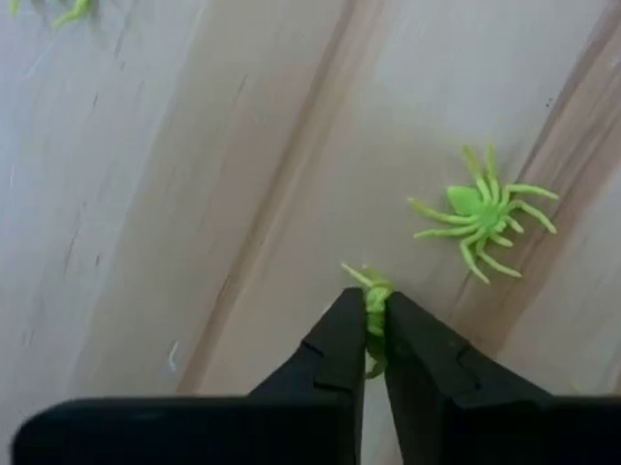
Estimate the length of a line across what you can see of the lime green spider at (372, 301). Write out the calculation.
Actual span ≈ 2.6 cm
Endpoints: (365, 265), (386, 365)
Apparent span = √((386 - 365)² + (365 - 265)²) = 102 px
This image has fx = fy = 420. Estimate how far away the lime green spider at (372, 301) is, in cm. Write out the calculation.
Distance from the camera = focal length × actual span / apparent span = 420 × 2.6 / 102 = 10.7 cm
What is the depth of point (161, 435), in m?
0.04
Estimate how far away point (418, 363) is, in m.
0.07
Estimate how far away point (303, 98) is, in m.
0.10
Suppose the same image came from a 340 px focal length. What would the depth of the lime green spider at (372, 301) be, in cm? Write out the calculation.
Distance from the camera = focal length × actual span / apparent span = 340 × 2.6 / 102 = 8.7 cm
